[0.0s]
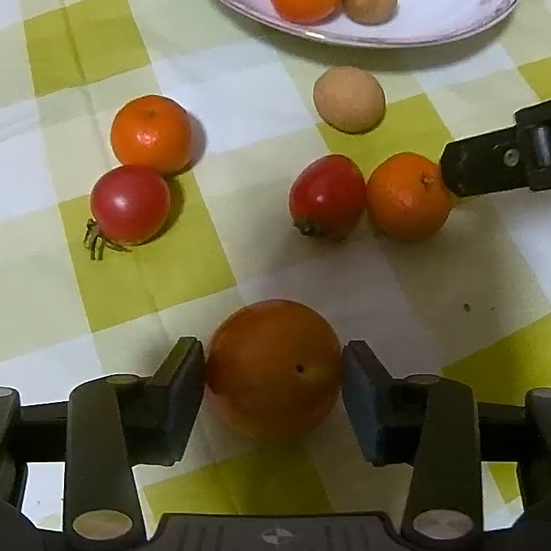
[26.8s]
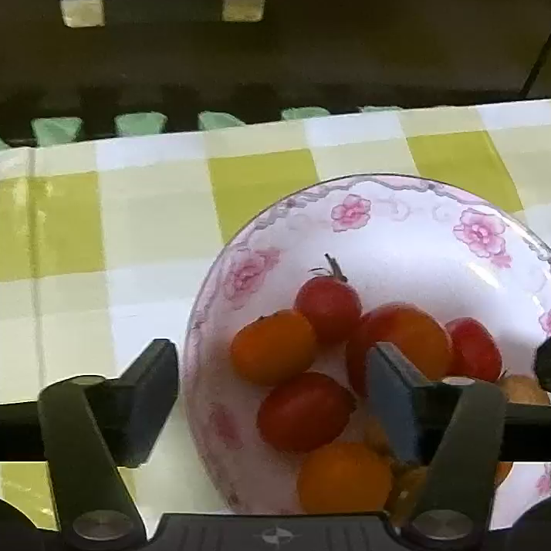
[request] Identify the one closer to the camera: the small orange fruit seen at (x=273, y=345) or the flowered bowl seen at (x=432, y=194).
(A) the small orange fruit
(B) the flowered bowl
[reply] (A)
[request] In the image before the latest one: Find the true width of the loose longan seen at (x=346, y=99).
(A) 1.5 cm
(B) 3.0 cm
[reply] (B)
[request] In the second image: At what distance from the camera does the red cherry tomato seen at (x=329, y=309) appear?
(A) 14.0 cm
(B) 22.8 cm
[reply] (B)
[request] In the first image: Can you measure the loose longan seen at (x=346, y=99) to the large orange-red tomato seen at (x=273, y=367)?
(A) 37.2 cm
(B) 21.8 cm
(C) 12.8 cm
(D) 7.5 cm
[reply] (C)
